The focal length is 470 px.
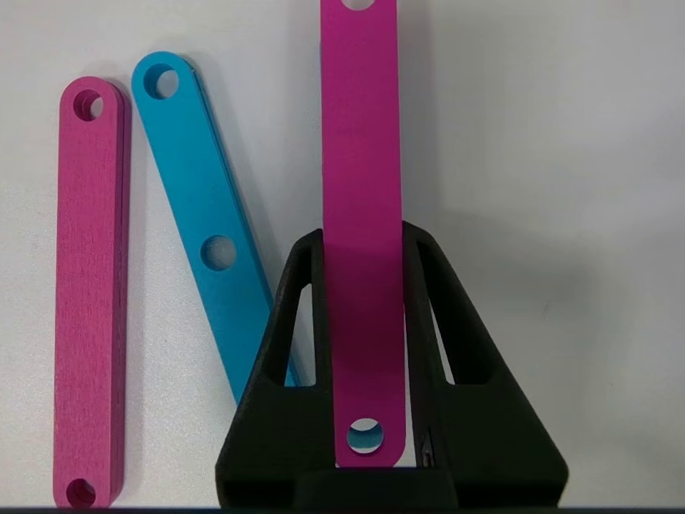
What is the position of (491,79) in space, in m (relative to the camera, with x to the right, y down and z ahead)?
(0.041, -0.049, 0.131)

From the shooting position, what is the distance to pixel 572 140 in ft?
0.427

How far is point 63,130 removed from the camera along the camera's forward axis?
131mm

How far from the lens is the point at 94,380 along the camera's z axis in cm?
13.0

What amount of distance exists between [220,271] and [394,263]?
4.9 centimetres

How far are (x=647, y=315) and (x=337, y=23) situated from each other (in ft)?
0.369

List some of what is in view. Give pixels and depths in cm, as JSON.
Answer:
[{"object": "slanted blue strip", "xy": [200, 207], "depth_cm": 13.0}, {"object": "pink strip", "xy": [88, 285], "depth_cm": 13.1}]

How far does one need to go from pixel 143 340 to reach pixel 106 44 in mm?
90

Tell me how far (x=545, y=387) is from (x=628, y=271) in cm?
3.9

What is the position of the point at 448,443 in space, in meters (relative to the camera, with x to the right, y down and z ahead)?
(0.017, 0.030, 0.075)

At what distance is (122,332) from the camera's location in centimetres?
13.5

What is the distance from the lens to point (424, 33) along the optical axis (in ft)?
0.434

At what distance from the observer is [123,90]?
0.448ft

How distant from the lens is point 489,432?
0.077 m

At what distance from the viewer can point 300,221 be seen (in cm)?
13.4
